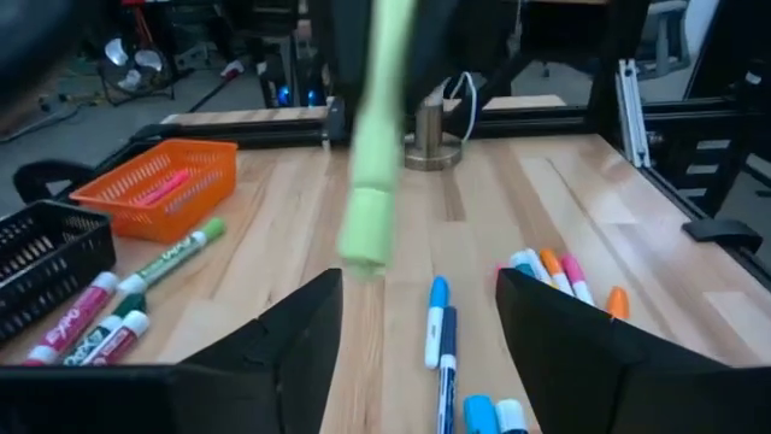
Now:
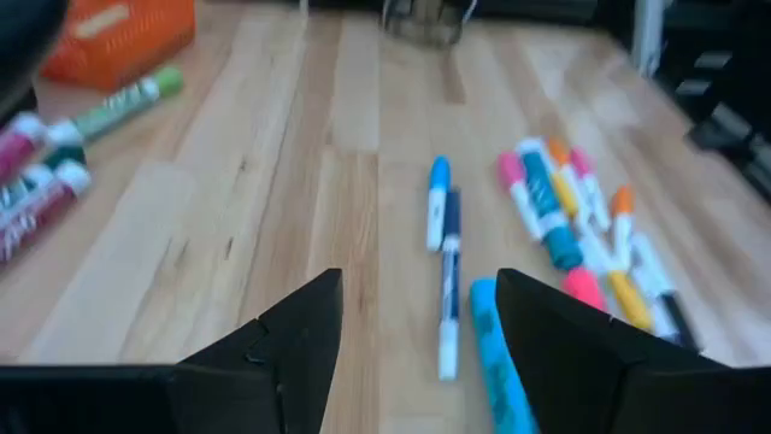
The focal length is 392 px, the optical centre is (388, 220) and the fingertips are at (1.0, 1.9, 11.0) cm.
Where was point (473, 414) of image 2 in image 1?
out of view
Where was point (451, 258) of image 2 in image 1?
[446, 376]
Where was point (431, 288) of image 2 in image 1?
[428, 406]
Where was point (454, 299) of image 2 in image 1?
[448, 416]
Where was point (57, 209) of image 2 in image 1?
[122, 350]
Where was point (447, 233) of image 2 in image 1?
[443, 350]
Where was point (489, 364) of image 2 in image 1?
out of view
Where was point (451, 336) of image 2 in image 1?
out of view
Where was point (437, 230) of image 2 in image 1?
[435, 348]
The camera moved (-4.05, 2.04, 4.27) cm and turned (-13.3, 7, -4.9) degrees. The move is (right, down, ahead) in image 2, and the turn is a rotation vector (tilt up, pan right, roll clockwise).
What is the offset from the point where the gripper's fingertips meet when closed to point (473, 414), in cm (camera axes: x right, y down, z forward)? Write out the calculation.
Match in image 1: out of view, so can't triangulate
Estimated depth: about 19.0 cm
Right of the camera = (x - centre x) * depth / focal length = (473 - 388) * 19.0 / 392 = 4.1 cm
Down from the camera = (y - centre y) * depth / focal length = (414 - 220) * 19.0 / 392 = 9.4 cm
From the fingertips = (right, down, depth) - fingertips = (4.1, 9.4, 19.0) - (1.0, 1.9, 11.0) = (3.1, 7.5, 8.0) cm
Would closing now pinch that exact spot? no
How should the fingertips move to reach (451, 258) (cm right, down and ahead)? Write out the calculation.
Match in image 1: (446, 376)
Lens distortion: small
Without the rotation = (446, 376) rotated by (13.3, -7, 4.9) degrees = (387, 279)
Disparity in x = 387 - 451 = -64 px
Pixels from centre = 387 - 388 = -1 px
Depth = (focal length * move right - pixels from centre * move ahead) / disparity = (392 * (-4.05) - (-1) * 4.27) / (-64) = (-1587.6 - (-4.27)) / (-64) = -1583.33 / (-64) = 24.7 cm
Right of the camera = (x - centre x) * depth / focal length = (451 - 388) * 24.7 / 392 = 4.0 cm
Down from the camera = (y - centre y) * depth / focal length = (258 - 220) * 24.7 / 392 = 2.4 cm
From the fingertips = (right, down, depth) - fingertips = (4.0, 2.4, 24.7) - (1.0, 1.9, 11.0) = (3.0, 0.5, 13.7) cm
Would closing now pinch that exact spot? no
